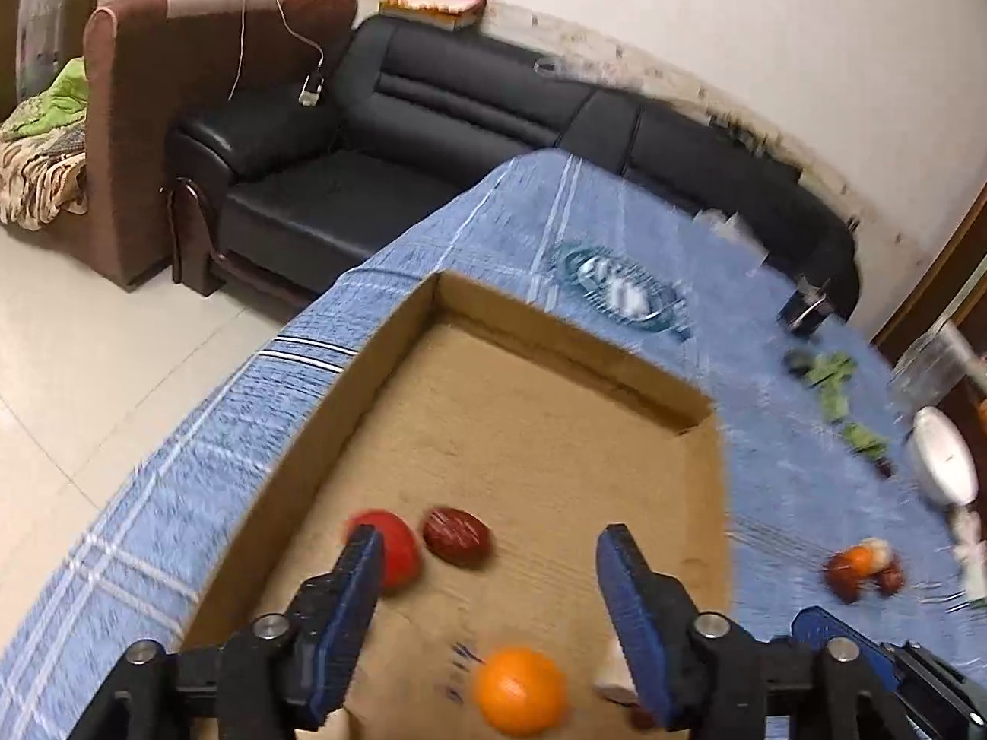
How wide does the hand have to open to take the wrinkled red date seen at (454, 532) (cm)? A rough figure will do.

Close to 3 cm.

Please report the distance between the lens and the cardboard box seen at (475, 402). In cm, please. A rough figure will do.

Depth: 26 cm.

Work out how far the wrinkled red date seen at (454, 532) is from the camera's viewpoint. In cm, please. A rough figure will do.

It's 19 cm away.

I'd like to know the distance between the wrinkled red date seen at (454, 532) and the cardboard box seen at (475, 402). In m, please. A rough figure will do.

It's about 0.09 m.

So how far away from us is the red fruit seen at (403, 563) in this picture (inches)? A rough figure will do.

7 in, roughly.

